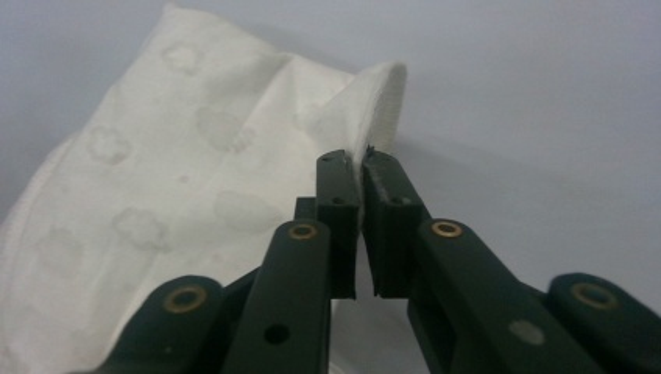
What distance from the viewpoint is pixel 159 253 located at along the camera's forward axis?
4.13 inches

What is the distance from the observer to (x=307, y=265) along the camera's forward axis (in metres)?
0.06

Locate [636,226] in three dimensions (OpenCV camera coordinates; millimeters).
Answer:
(97, 13, 106)

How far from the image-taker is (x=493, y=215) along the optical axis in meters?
0.12

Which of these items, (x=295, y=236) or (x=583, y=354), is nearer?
(x=583, y=354)

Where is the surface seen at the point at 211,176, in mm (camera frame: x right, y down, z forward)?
(-40, -3, 116)

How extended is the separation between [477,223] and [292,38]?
5.02 inches

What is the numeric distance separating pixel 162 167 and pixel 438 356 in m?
0.10

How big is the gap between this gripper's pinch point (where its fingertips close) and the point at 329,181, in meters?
0.03

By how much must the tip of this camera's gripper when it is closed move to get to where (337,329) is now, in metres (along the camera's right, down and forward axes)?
(-0.006, 0.047, 0.013)

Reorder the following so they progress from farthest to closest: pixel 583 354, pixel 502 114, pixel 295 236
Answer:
1. pixel 502 114
2. pixel 295 236
3. pixel 583 354

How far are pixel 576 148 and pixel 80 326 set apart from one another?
0.17 metres

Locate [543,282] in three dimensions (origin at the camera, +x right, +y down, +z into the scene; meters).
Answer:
(0.070, 0.031, 0.110)

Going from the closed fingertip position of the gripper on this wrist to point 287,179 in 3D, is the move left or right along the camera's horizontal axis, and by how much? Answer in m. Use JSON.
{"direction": "left", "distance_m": 0.023}

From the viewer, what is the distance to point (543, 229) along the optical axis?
11.5 cm

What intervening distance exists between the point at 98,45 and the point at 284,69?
0.19 metres

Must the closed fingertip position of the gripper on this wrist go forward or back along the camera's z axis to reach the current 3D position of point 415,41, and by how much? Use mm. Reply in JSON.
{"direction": "forward", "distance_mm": 40}

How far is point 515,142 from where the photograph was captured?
125mm

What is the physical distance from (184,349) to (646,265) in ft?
0.42

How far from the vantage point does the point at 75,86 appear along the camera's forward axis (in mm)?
232

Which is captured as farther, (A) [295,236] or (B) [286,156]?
(B) [286,156]

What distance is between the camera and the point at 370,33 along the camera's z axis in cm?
16.2

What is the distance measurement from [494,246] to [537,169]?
0.105ft

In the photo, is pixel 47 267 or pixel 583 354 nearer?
pixel 583 354

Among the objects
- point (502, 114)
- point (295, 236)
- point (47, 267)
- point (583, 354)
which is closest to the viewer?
point (583, 354)

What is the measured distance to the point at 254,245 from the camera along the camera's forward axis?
10.7cm

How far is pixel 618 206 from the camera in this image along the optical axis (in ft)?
0.36
